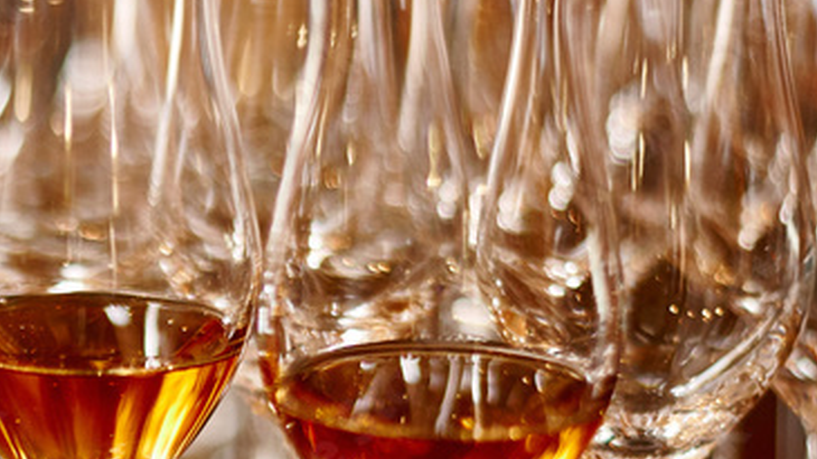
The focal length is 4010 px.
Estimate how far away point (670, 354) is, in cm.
66.7
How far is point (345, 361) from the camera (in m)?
0.650
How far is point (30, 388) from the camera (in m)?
0.670
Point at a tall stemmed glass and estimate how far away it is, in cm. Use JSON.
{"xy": [88, 424], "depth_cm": 67.2}
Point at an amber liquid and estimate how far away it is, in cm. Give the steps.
Pixel: (437, 446)
Endpoints: (285, 428), (576, 455)
Size in pixels = √((576 − 285)² + (455 − 428)²) = 292 px
True size ≈ 4.7 cm
Distance from the camera = focal length × true size ÷ size in pixels = 4010 × 4.7 ÷ 292 = 64.5 cm
